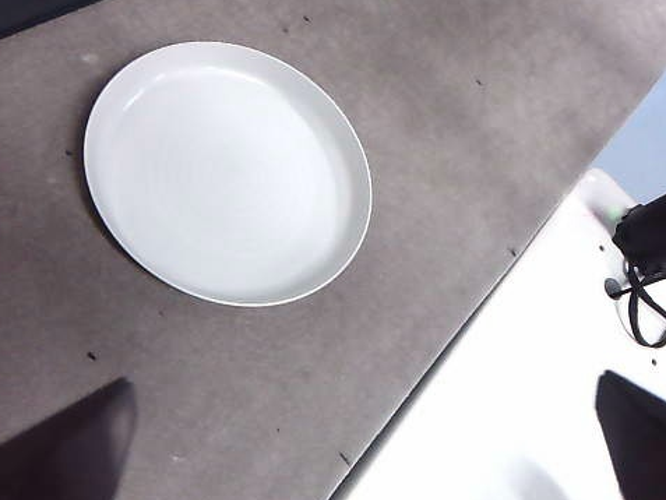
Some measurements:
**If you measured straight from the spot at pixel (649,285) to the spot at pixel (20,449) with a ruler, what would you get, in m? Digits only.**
0.570

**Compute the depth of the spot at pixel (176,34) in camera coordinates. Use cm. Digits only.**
44.8

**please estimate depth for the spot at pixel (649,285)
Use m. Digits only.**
0.560

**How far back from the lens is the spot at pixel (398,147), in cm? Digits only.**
49.9

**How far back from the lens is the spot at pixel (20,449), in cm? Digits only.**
9.6

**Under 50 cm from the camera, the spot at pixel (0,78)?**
yes

